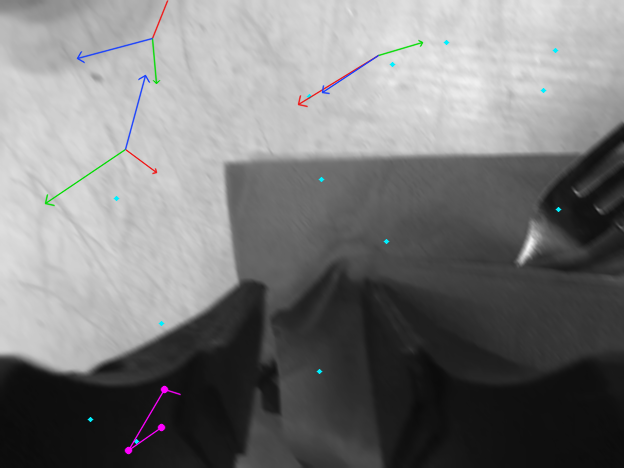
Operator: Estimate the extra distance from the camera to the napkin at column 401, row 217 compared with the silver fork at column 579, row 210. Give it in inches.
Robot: 1.2
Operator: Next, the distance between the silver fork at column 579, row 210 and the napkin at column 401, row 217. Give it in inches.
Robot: 2.1
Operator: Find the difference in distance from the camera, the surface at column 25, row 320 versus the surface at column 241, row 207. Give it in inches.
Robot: 7.4
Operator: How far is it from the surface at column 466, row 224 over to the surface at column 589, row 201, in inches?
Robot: 1.3
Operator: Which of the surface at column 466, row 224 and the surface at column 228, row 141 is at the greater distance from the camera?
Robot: surface at column 228, row 141
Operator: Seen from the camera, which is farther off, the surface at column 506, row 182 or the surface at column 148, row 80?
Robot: surface at column 148, row 80
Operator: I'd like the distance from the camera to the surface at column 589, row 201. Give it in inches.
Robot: 4.4
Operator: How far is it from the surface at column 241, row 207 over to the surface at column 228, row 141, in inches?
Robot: 1.2
